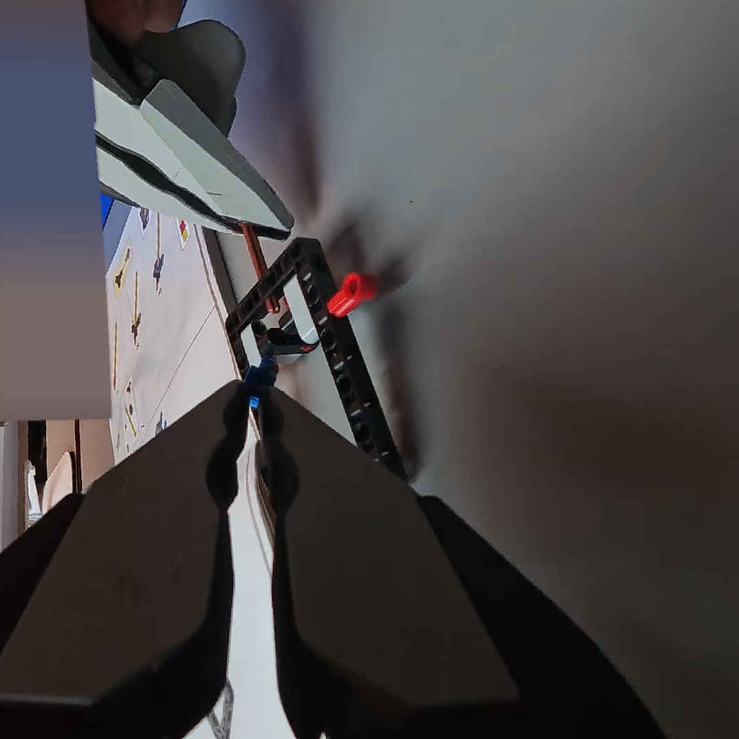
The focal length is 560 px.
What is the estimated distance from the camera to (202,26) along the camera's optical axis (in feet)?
0.697

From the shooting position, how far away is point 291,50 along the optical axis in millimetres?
260

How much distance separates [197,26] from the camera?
0.212 meters

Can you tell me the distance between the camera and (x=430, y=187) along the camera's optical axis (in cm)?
18.5

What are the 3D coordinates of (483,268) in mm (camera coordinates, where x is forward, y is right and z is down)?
(165, 28, -25)

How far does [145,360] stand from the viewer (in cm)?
35.5

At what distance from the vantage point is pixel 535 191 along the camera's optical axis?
15.7 centimetres

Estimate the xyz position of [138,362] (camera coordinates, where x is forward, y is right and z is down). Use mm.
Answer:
(366, -160, -4)

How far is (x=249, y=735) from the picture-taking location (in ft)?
0.691

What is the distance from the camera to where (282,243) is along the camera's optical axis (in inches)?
9.80

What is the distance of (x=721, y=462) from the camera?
0.117 meters

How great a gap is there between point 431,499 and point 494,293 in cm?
7.8

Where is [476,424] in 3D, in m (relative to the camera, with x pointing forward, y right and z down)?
(0.158, 0.027, 0.016)
